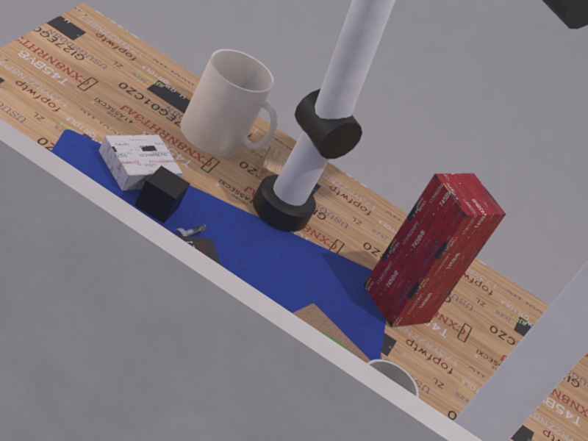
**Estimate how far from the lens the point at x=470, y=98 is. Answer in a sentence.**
From the lens, the point at x=470, y=98 is about 3.99 meters away.

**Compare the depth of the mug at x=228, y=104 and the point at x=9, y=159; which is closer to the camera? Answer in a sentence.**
From the camera's viewpoint, the closer of the mug at x=228, y=104 and the point at x=9, y=159 is the point at x=9, y=159.

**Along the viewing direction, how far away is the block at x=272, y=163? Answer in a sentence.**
The distance between the lens and the block at x=272, y=163 is 1.65 meters.

